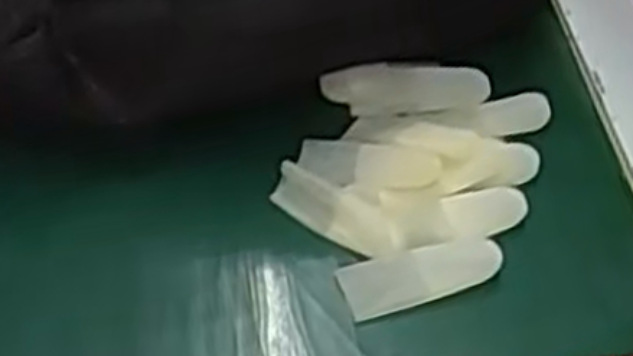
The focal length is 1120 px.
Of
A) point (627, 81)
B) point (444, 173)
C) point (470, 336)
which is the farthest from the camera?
point (627, 81)

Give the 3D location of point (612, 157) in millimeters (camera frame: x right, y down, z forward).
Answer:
(118, -8, 442)

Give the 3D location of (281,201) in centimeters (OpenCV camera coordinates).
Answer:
(-1.3, 0.9, 42.6)

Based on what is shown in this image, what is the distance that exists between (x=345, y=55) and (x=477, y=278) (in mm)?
113

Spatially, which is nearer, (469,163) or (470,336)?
(470,336)

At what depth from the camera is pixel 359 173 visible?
42.5 cm

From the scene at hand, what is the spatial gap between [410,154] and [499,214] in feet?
0.14

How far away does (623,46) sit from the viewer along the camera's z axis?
483mm

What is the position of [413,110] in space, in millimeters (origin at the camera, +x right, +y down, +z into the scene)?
(39, -28, 455)

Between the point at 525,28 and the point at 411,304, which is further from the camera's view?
the point at 525,28

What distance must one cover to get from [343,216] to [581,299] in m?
0.09

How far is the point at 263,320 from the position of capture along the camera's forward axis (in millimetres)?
391

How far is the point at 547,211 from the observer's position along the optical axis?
16.59 inches

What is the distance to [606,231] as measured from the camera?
0.41 meters

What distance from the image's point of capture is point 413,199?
42.1cm

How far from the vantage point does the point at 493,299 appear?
39.5 cm

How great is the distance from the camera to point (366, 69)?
463mm

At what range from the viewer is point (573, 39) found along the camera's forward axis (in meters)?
0.49

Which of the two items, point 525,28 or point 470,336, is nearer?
point 470,336

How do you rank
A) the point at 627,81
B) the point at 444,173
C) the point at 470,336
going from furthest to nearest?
1. the point at 627,81
2. the point at 444,173
3. the point at 470,336

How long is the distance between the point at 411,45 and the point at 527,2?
0.203ft

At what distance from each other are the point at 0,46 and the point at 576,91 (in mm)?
232

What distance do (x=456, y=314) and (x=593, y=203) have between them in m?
0.07
